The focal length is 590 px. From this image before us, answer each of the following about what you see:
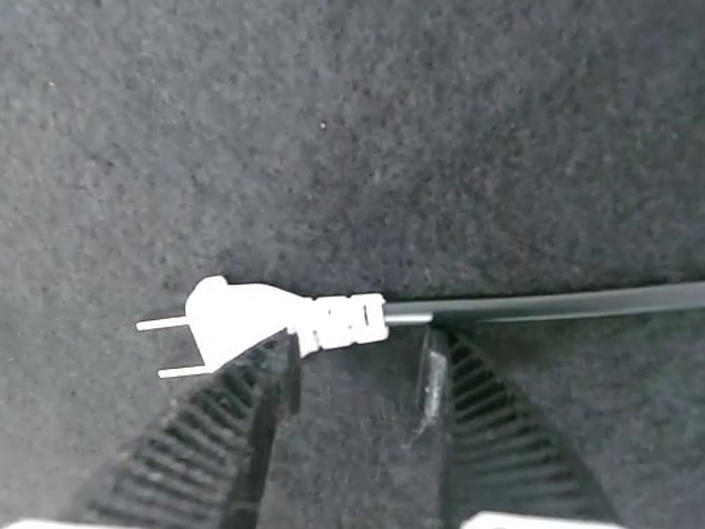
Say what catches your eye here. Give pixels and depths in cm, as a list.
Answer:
- white two-prong plug [246,326]: 15.4 cm

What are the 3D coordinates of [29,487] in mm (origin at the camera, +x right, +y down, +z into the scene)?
(-108, 75, 199)

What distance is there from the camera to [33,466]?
0.195m

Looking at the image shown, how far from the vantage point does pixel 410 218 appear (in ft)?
0.446

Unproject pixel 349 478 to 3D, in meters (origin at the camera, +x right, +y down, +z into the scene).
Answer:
(-0.001, 0.060, 0.165)

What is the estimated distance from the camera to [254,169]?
14.2cm

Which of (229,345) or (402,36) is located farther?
(229,345)

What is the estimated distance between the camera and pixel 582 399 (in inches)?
5.46

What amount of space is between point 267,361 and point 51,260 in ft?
0.278

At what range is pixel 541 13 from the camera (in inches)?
4.56

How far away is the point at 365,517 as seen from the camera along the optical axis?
0.168 m

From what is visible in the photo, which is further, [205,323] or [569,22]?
[205,323]

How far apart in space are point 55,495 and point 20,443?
0.021m

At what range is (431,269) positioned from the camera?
0.453 ft

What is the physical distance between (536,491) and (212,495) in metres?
0.049

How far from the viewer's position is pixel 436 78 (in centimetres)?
12.5

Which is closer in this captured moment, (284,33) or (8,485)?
(284,33)
